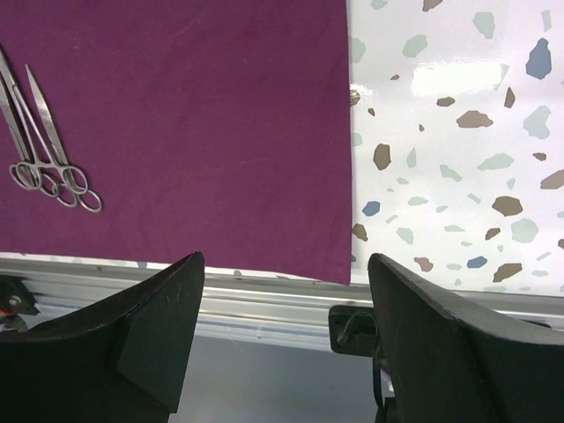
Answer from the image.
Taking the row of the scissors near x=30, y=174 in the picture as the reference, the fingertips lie below it.
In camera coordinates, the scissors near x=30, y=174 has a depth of 32.8 centimetres.
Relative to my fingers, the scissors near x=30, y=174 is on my left.
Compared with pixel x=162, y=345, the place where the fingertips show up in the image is higher.
